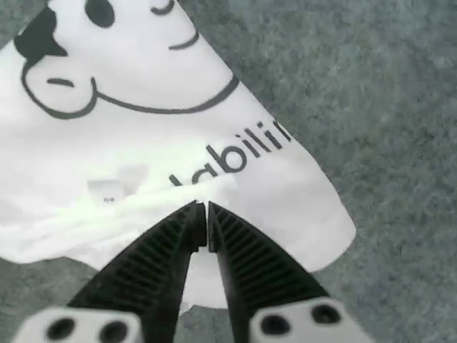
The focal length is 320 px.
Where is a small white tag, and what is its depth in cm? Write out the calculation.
Position in the image: (108, 192)
Edges: (91, 192), (125, 191)
Apparent size = √((125 - 91)² + (192 - 191)²) = 34 px
Physical size ≈ 1.7 cm
Distance = focal length × physical size / apparent size = 320 × 1.7 / 34 = 16.0 cm
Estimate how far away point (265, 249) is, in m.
0.102
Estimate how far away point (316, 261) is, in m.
0.179
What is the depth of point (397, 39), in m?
0.169
